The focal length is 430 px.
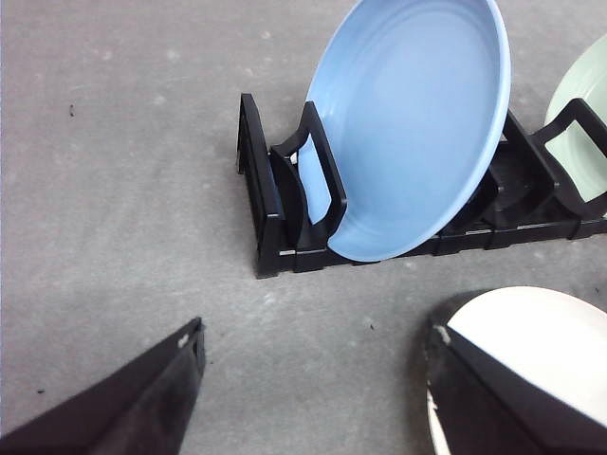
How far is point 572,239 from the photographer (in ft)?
1.352

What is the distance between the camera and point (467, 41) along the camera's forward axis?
10.40 inches

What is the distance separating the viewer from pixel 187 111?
0.421 m

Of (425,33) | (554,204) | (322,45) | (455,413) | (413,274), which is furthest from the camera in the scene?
(322,45)

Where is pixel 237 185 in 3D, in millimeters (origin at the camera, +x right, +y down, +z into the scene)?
(-69, -37, 381)

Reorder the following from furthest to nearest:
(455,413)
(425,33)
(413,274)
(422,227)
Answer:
(413,274)
(425,33)
(422,227)
(455,413)

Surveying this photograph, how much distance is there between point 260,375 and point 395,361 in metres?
0.098

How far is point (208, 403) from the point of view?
10.81 inches

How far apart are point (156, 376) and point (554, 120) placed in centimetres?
46.2

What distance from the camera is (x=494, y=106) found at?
0.228 meters

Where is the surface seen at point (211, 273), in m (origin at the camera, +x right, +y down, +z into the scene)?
(-0.079, 0.035, 0.327)

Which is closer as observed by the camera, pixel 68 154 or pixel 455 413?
pixel 455 413

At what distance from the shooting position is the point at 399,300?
344 millimetres

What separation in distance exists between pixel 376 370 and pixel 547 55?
0.535 metres

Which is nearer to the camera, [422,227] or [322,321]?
[422,227]

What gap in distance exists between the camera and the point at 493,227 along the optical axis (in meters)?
0.371

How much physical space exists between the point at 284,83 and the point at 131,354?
0.319m

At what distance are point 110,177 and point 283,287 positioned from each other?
17.2cm

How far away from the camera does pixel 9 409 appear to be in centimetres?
25.2

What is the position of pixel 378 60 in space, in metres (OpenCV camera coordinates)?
(0.050, -0.132, 0.341)

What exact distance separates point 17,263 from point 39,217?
0.133ft

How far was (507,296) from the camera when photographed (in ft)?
1.122

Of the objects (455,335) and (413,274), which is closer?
(455,335)
